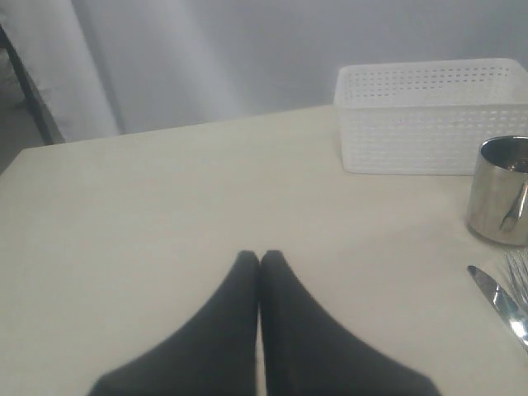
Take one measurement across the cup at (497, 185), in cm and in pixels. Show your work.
True size ≈ 9.4 cm
Edge pixels: (497, 137), (497, 242)
Size in pixels = 242 − 137 = 105 px
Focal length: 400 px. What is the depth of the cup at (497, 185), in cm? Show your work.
Depth = focal length × true size / size in pixels = 400 × 9.4 / 105 = 35.8 cm
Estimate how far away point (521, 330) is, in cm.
29.9
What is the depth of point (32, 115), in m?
1.001
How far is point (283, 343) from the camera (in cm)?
6.8
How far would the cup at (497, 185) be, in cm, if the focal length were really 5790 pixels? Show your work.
Depth = focal length × true size / size in pixels = 5790 × 9.4 / 105 = 518.3 cm
